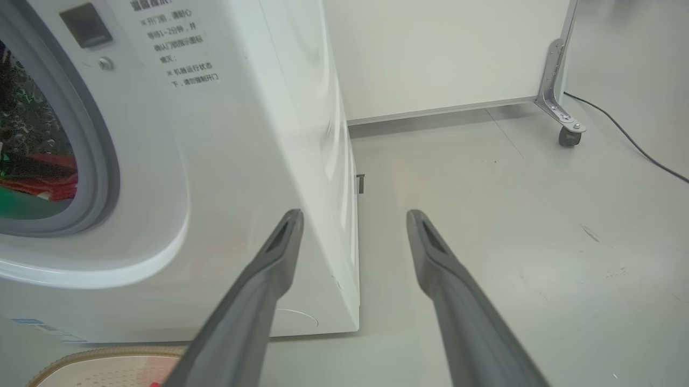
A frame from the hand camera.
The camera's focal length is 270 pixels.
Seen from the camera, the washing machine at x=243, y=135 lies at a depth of 16.9cm.
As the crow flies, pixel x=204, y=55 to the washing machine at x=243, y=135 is 4.9cm.
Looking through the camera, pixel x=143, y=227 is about 25.9cm away.
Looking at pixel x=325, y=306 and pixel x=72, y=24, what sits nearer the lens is pixel x=72, y=24.
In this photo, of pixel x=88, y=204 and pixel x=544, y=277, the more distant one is pixel x=544, y=277.
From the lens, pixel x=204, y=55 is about 13.7cm away.
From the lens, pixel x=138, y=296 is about 31.9cm away.
